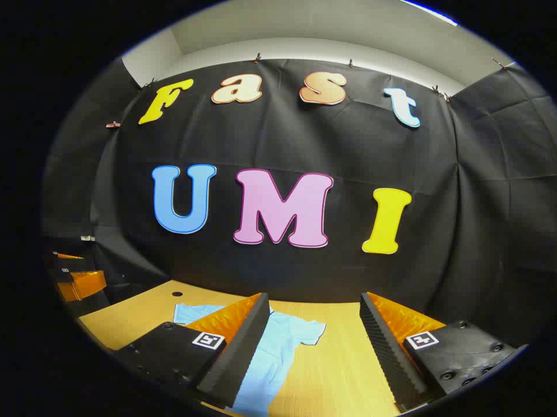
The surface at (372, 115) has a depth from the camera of 24.6in.
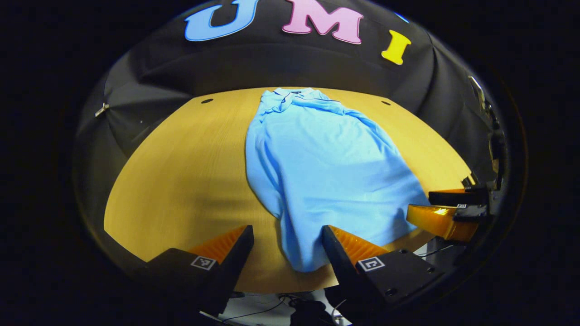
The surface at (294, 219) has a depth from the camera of 5.8in.
